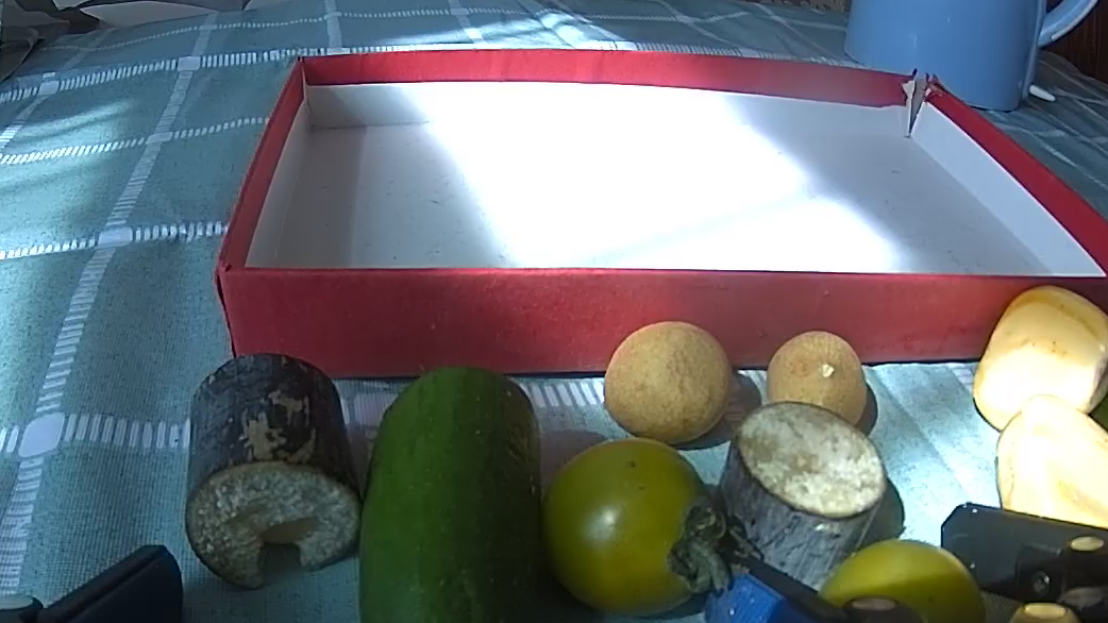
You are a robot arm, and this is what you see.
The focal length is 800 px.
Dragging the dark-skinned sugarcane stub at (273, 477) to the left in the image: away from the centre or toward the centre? away from the centre
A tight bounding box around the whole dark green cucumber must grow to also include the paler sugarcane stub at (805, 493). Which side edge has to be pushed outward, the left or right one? right
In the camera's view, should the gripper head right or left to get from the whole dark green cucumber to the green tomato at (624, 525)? right
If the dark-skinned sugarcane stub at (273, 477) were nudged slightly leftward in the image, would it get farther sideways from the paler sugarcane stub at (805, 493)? yes
